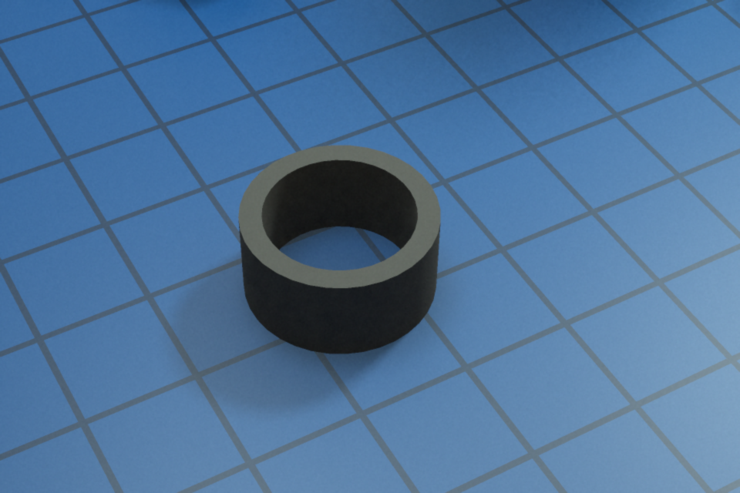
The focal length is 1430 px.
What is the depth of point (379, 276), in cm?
66.6
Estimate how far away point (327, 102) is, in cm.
82.5
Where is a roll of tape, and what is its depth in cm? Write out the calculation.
Pixel: (331, 202)
Edge pixels: (332, 352), (343, 145)
Size in the image = √((343 - 332)² + (352 - 145)²) = 207 px
Actual size ≈ 10.8 cm
Distance = focal length · actual size / size in the image = 1430 · 10.8 / 207 = 74.6 cm
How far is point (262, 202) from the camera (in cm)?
69.9
